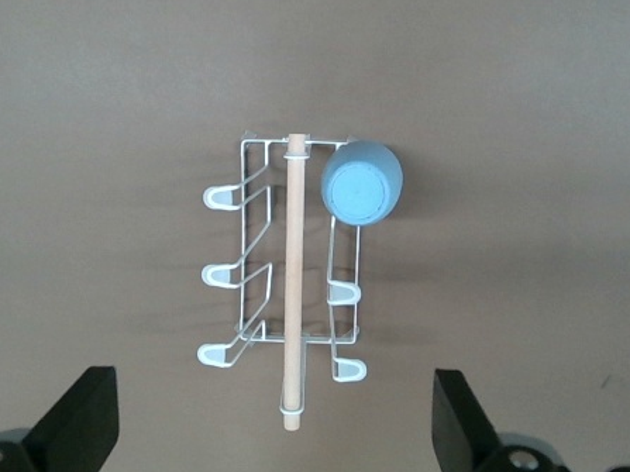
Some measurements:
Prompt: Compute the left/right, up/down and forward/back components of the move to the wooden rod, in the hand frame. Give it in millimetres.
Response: right 0 mm; up 83 mm; forward 276 mm

